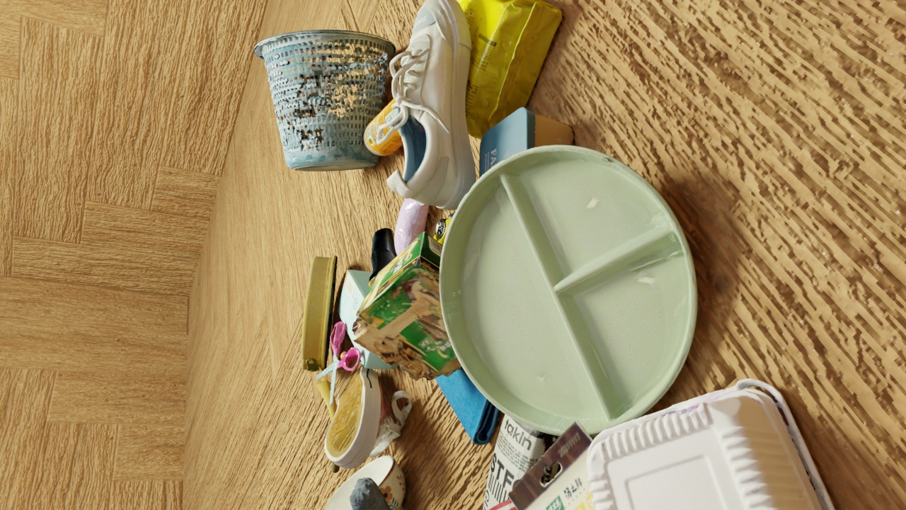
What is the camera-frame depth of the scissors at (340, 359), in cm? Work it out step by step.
Edges: (341, 321), (330, 406)
Physical size across the line of sight ≈ 12.3 cm
Size in the image = √((341 − 330)² + (406 − 321)²) = 86 px
Focal length ≈ 650 px
Distance = focal length × physical size / size in the image = 650 × 12.3 / 86 = 93.0 cm
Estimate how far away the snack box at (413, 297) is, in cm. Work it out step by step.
Edges: (419, 234), (419, 379)
Physical size across the line of sight ≈ 14.8 cm
Size in the image = 379 − 234 = 145 px
Distance = focal length × physical size / size in the image = 650 × 14.8 / 145 = 66.3 cm
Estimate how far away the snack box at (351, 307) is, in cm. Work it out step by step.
Edges: (348, 269), (374, 369)
Physical size across the line of sight ≈ 15.0 cm
Size in the image = √((374 − 348)² + (369 − 269)²) = 103 px
Distance = focal length × physical size / size in the image = 650 × 15.0 / 103 = 94.7 cm
